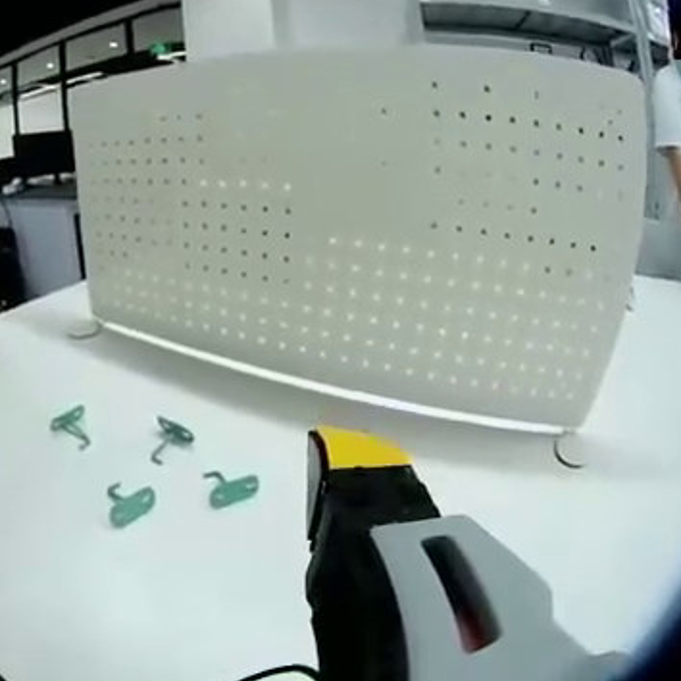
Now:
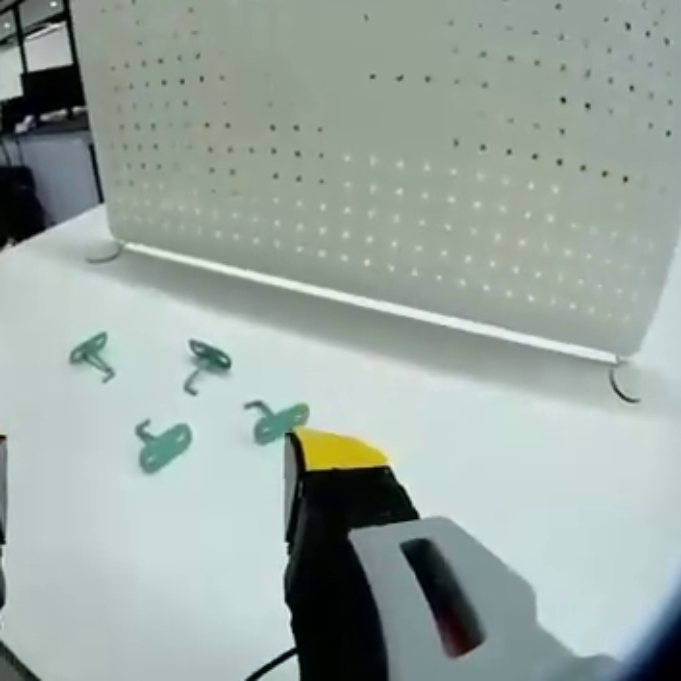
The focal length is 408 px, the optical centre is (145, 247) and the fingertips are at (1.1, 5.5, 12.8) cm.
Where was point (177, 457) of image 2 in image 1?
[142, 516]
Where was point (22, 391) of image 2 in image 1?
[5, 451]
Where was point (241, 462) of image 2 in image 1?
[198, 523]
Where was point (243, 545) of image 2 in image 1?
[199, 596]
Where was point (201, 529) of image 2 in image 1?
[161, 577]
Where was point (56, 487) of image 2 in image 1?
[35, 535]
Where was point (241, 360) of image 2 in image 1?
[203, 436]
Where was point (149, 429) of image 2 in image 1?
[118, 491]
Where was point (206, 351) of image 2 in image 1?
[172, 426]
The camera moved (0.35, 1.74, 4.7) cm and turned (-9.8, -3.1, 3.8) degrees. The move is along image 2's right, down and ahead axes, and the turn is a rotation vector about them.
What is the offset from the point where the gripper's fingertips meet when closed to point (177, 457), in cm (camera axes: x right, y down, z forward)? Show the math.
In image 1: (142, 516)
Lens distortion: too large to triangulate
Estimated depth ≈ 25.9 cm
Right of the camera ≈ 2.2 cm
Down from the camera ≈ 14.8 cm
From the fingertips = (right, down, depth) - fingertips = (2.2, 14.8, 25.9) - (1.1, 5.5, 12.8) = (1.1, 9.3, 13.1) cm
If I closed now, would that point be between the fingertips? no
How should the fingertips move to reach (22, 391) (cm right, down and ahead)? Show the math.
In image 1: (5, 451)
Lens distortion: too large to triangulate
Estimated depth ≈ 34.3 cm
Right of the camera ≈ -11.2 cm
Down from the camera ≈ 13.2 cm
From the fingertips = (right, down, depth) - fingertips = (-11.2, 13.2, 34.3) - (1.1, 5.5, 12.8) = (-12.3, 7.7, 21.5) cm
If I closed now, would that point be between the fingertips? no
